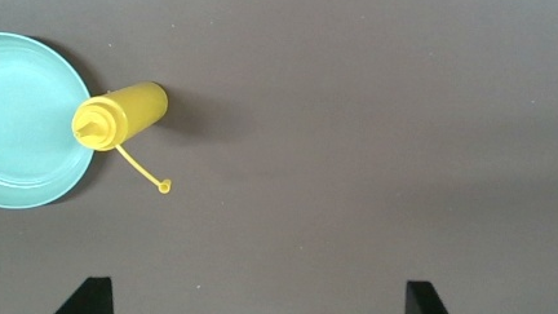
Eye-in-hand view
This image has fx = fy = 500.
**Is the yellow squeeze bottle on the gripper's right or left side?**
left

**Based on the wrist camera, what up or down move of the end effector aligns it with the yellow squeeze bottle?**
up: 0.021m

